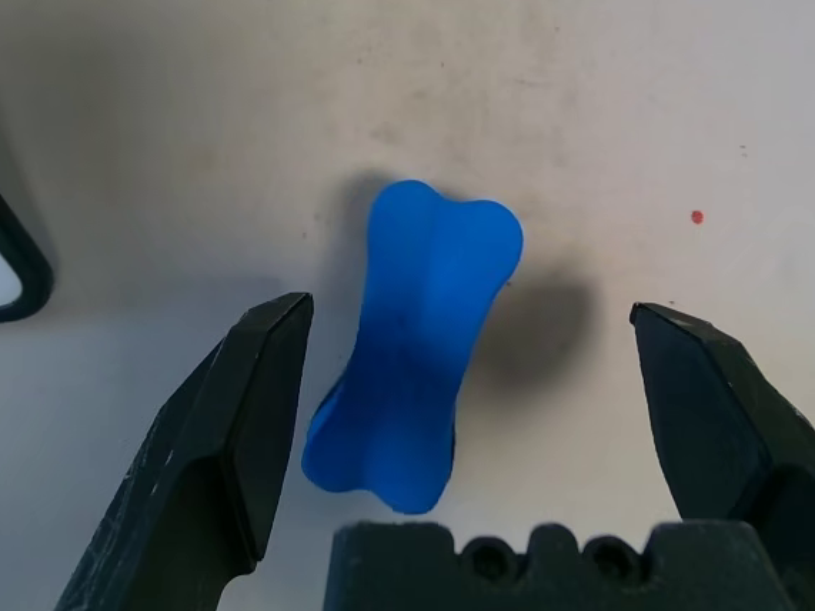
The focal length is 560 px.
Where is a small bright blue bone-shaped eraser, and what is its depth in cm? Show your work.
Location: (411, 341)
Edge pixels: (372, 491), (455, 200)
Apparent span = sqrt((455 - 372)^2 + (491 - 200)^2) = 303 px
Physical span: about 6.4 cm
Distance = focal length * physical span / apparent span = 560 * 6.4 / 303 = 11.8 cm
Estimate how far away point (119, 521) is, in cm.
6.3
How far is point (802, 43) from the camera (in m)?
0.129
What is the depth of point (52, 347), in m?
0.135
